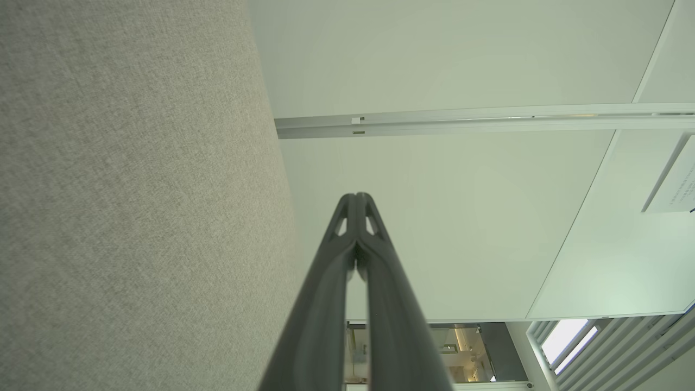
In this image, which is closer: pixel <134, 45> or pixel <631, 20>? Pixel <134, 45>.
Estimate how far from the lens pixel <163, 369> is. Roughly 7.0 in.
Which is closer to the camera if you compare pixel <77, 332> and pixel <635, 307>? Pixel <77, 332>.
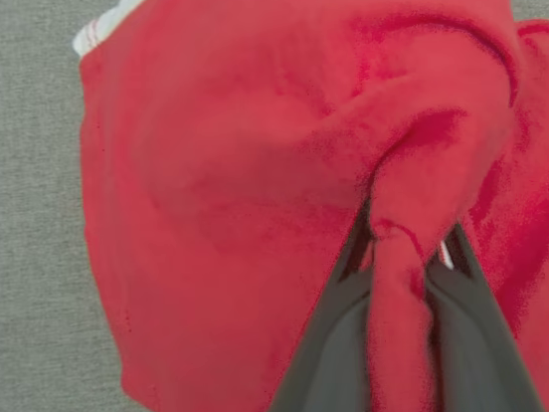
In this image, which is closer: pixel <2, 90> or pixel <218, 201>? Pixel <218, 201>.
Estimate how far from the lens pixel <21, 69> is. Roughly 9.6 in.
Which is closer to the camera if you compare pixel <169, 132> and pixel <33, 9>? Pixel <169, 132>.
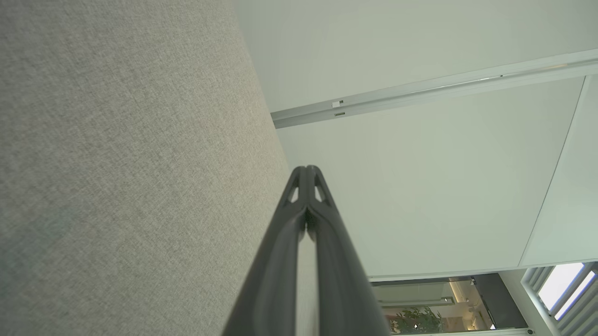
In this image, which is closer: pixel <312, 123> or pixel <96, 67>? Pixel <96, 67>.
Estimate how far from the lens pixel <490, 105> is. Roughly 27.4 in.
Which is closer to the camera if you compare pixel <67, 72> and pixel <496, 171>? Pixel <67, 72>.
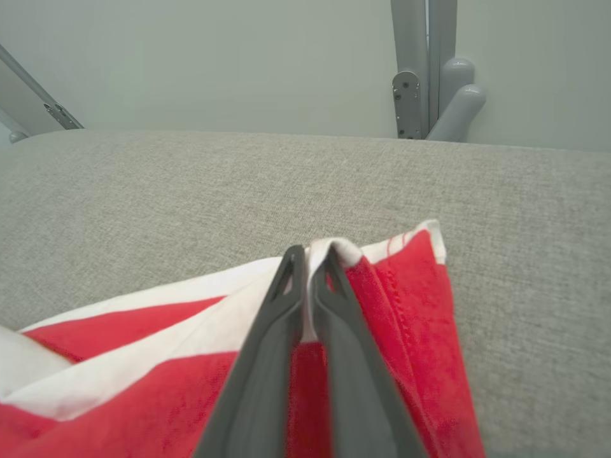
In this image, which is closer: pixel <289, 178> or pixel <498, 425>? Pixel <498, 425>.
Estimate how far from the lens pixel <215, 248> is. Roughly 6.3 in.
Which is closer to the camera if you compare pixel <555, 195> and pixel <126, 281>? Pixel <555, 195>.
